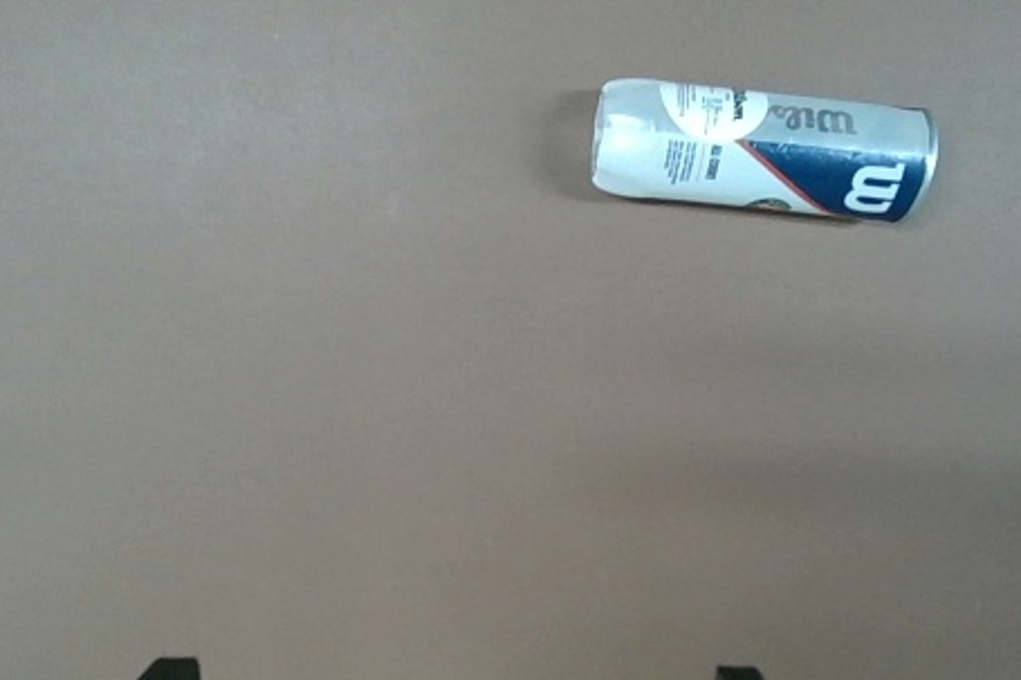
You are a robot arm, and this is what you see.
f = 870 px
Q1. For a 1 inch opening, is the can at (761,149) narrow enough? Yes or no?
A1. No

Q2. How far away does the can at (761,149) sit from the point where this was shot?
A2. 54.4 centimeters

